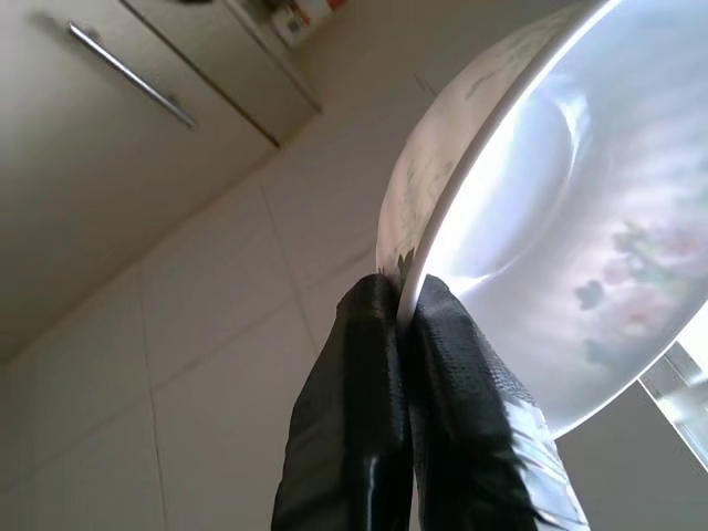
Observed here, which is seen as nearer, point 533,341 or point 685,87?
point 685,87

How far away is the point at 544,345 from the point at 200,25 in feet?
1.556

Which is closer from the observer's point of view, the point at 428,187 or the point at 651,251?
the point at 428,187

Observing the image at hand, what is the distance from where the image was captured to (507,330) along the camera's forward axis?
0.549 ft

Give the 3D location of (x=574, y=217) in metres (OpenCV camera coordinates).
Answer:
(0.082, -0.016, 0.166)

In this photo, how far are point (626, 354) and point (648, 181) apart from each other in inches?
2.44

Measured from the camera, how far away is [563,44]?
0.061 metres

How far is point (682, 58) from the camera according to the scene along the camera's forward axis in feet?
0.389

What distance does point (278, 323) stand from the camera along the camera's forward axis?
558mm

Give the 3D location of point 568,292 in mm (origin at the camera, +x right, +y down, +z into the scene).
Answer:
(81, 13, 169)

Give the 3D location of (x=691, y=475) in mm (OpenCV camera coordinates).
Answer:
(251, 160, 333)

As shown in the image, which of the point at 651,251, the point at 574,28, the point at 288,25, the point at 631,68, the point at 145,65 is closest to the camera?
the point at 574,28

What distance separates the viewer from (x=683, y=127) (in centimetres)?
13.9

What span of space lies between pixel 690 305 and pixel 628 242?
1.15 inches

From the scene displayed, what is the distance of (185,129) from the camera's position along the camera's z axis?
560mm

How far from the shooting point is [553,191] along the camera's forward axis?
16.2 cm

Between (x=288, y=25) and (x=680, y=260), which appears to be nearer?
(x=680, y=260)

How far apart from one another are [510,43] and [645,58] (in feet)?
0.219

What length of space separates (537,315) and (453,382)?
0.121 metres

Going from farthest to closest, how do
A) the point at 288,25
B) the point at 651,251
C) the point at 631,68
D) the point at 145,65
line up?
the point at 288,25 > the point at 145,65 > the point at 651,251 > the point at 631,68

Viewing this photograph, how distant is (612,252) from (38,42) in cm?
52.9

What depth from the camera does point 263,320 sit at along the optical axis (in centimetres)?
57.0

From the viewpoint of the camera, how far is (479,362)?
0.064 metres
